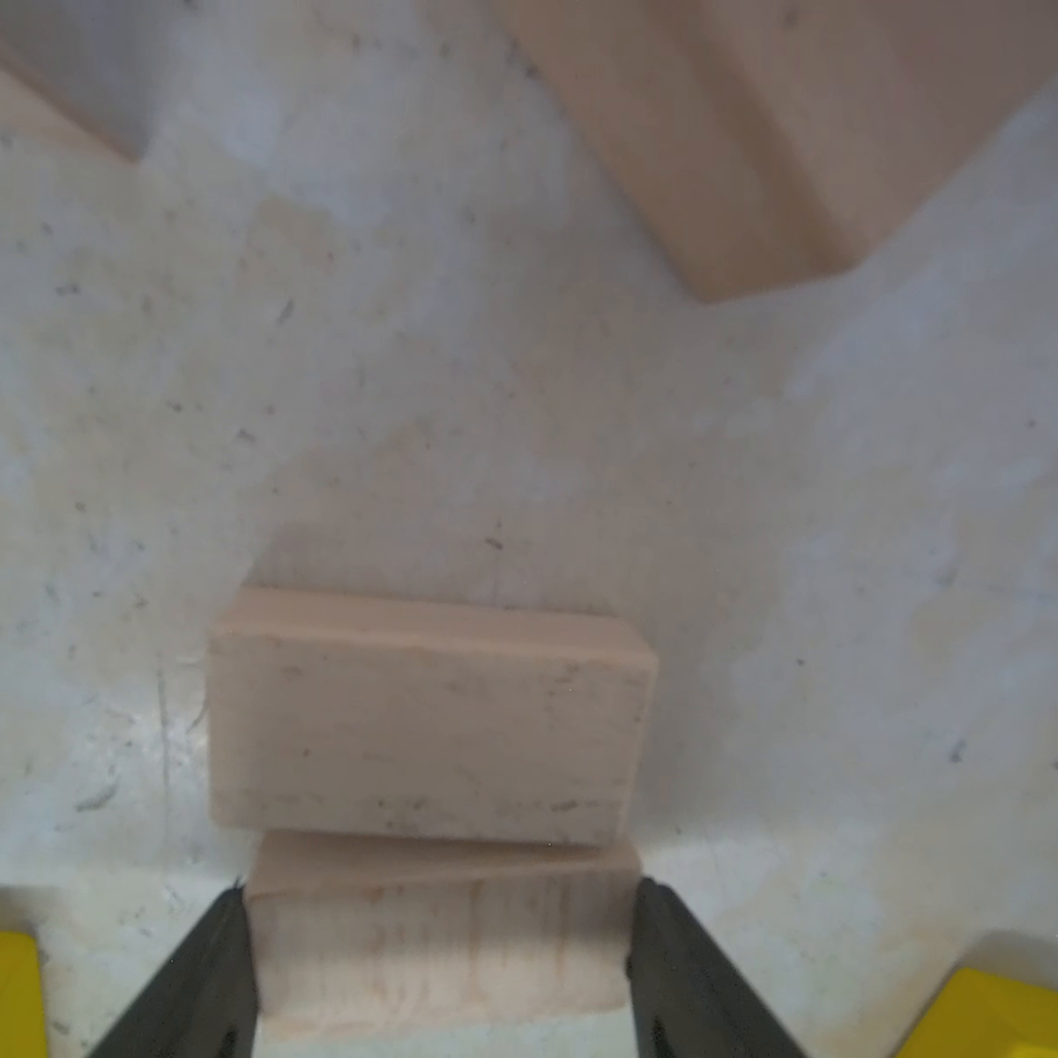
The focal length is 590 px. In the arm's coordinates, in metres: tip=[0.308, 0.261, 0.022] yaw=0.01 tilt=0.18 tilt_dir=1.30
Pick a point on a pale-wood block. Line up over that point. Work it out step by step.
Pale-wood block: pixel (441, 953)
Going straight down, the gripper lands at: (454, 884)
Gap right in the image ≈ -0.003 m
Gap up in the image ≈ -0.002 m
Image right, in the arm's axes = (cos(yaw), sin(yaw)) = (cos(0.01), sin(0.01)) = (1.000, 0.010)
Image up, in the arm's axes = (-sin(yaw), cos(yaw)) = (-0.010, 1.000)
Move = gap right × image right + gap up × image up = -0.003 × (1.000, 0.010) + (-0.002) × (-0.010, 1.000) = (-0.003, -0.002) m
Target = tip + move = (0.308, 0.261) + (-0.003, -0.002) = (0.305, 0.259) m
Distance to move = √((-0.003)² + (-0.002)²) = 0.004 m
Lined up before moving (within 0.02 m)? 0.004 < 0.02, so yes
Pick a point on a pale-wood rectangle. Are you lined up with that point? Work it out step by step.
Pale-wood rectangle: pixel (432, 724)
Going straight down, the gripper lands at: (454, 884)
Gap right in the image ≈ -0.004 m
Gap up in the image ≈ 0.032 m
Image right, in the arm's axes = (cos(yaw), sin(yaw)) = (cos(0.01), sin(0.01)) = (1.000, 0.010)
Image up, in the arm's axes = (-sin(yaw), cos(yaw)) = (-0.010, 1.000)
Move = gap right × image right + gap up × image up = -0.004 × (1.000, 0.010) + 0.032 × (-0.010, 1.000) = (-0.004, 0.032) m
Target = tip + move = (0.308, 0.261) + (-0.004, 0.032) = (0.304, 0.293) m
Distance to move = √((-0.004)² + 0.032²) = 0.032 m
Lined up (within 0.02 m)? 0.032 ≥ 0.02, so no
